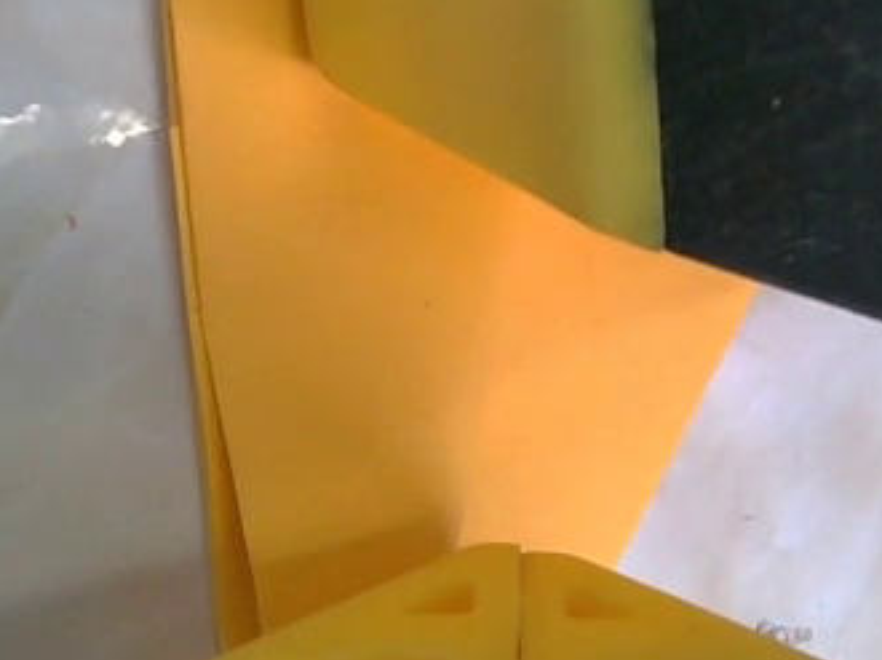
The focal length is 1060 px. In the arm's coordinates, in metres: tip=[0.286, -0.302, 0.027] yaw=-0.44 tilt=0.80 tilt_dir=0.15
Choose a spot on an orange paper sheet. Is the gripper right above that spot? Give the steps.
Orange paper sheet: pixel (439, 370)
Where the gripper would land: (441, 564)
Offset right in the image: about 0.000 m
Offset up in the image: about 0.020 m
Image right, in the arm's axes = (cos(yaw), sin(yaw)) = (cos(-0.44), sin(-0.44)) = (0.905, -0.426)
Image up, in the arm's axes = (-sin(yaw), cos(yaw)) = (0.426, 0.905)
Move = offset right * image right + offset up * image up = 0.000 * (0.905, -0.426) + 0.020 * (0.426, 0.905) = (0.009, 0.018) m
Target = tip + move = (0.286, -0.302) + (0.009, 0.018) = (0.295, -0.284) m
Distance to move = sqrt(0.009^2 + 0.018^2) = 0.02012 m
Lined up (within 0.02 m)? 0.02012 >= 0.02, so no
